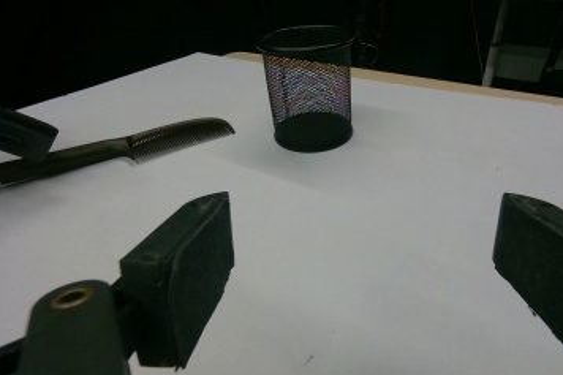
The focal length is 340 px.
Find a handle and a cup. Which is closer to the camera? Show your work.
Handle: pixel (19, 170), depth ~ 30.6 cm
Cup: pixel (304, 51), depth ~ 27.4 cm
Comparison: 27.4 < 30.6
Closer to the camera: cup
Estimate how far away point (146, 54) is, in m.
1.29
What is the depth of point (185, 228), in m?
0.07
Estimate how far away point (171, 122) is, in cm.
40.7
